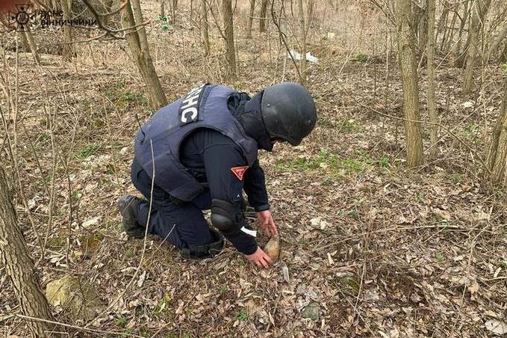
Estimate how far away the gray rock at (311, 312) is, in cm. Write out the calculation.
Edge pixels: (300, 312), (322, 312)
Physical size ~ 15.8 cm
Size in the image = 322 - 300 = 22 px
Focal length ~ 360 px
Depth = focal length * physical size / size in the image = 360 * 15.8 / 22 = 258.5 cm
